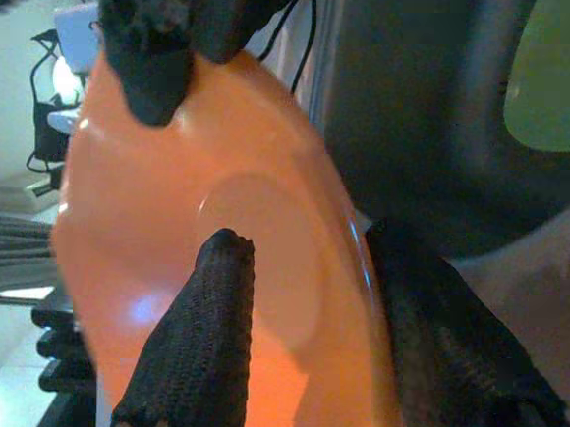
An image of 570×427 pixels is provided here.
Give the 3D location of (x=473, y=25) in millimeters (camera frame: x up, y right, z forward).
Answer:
(198, 197, 413)

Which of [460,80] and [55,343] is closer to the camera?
[460,80]

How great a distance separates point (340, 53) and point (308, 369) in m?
0.346

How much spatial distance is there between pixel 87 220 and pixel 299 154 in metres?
0.170

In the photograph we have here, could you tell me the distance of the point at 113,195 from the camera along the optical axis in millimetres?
208

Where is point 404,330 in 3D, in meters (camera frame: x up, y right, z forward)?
(-0.021, 0.021, 0.070)

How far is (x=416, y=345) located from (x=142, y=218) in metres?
0.175

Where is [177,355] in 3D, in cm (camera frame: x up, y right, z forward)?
(-2.3, -1.7, 6.2)

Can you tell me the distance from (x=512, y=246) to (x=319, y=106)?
32.8 centimetres

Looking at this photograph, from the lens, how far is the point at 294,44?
477 millimetres

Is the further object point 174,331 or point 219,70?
point 219,70

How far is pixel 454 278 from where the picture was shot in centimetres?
7.4

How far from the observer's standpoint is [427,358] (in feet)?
0.213

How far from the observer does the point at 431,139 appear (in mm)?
410

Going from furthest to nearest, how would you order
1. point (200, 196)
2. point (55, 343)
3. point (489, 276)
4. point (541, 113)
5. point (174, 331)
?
point (55, 343) > point (541, 113) > point (200, 196) > point (489, 276) > point (174, 331)

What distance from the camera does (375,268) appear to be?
0.270 ft

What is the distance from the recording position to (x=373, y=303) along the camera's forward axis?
0.076 metres

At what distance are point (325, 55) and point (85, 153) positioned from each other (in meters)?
0.297

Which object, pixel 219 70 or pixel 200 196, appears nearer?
pixel 219 70

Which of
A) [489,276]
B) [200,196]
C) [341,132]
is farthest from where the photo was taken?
[341,132]

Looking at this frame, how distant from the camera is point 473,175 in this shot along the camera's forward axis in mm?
372

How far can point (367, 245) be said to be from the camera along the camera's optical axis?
0.087m

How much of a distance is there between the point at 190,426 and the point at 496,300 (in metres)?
0.110
